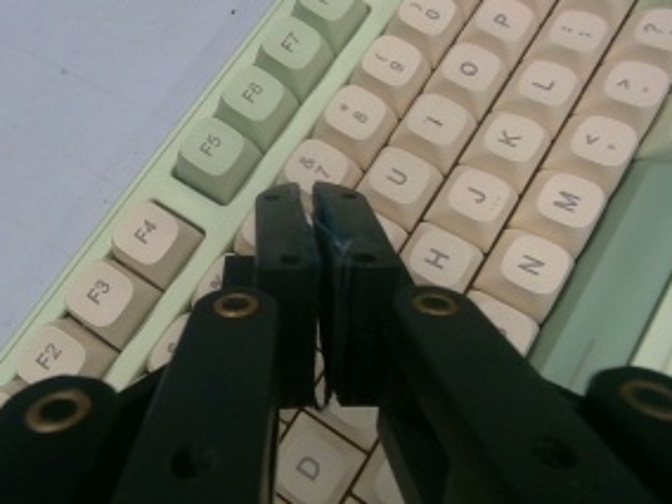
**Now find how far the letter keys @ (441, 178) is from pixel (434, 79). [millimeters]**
It's about 29 millimeters.

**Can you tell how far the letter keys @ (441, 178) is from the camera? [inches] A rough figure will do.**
About 5 inches.

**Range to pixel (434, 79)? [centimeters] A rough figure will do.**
Roughly 14 centimeters from the viewpoint.

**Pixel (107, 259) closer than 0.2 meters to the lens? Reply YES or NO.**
YES

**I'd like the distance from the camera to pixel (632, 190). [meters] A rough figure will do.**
Around 0.13 meters.

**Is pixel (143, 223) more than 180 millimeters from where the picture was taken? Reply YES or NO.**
NO

